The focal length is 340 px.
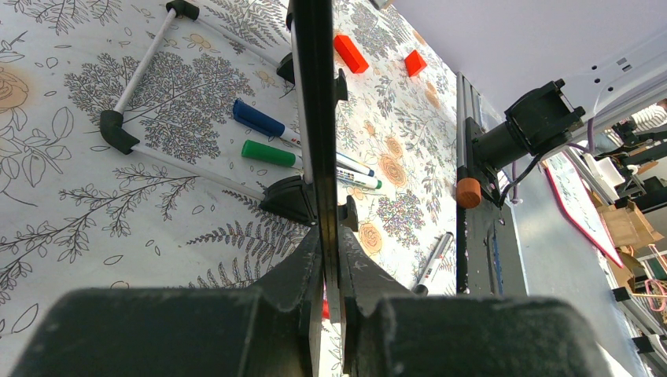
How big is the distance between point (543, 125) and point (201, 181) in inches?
18.21

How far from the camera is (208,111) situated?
0.784ft

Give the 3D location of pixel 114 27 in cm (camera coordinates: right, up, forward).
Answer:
(-14.7, 11.0, 22.2)

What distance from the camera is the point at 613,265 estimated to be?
2.821 ft

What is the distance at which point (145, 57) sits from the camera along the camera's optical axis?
0.731 feet

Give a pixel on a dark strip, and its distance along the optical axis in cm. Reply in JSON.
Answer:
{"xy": [313, 118], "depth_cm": 6.5}

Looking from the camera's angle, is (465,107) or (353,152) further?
(465,107)

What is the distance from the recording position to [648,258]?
337.4 centimetres

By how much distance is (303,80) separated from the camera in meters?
0.06

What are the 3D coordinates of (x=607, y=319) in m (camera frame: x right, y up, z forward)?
(0.497, -0.232, 0.609)

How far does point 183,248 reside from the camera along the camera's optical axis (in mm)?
182

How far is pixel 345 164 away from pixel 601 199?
1410 mm

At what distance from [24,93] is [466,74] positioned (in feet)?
2.66

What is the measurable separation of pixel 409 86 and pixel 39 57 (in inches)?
17.76

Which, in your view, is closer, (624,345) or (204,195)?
(204,195)

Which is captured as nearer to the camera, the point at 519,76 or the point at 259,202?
the point at 259,202

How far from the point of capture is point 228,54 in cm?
28.4

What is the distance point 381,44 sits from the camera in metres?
0.54
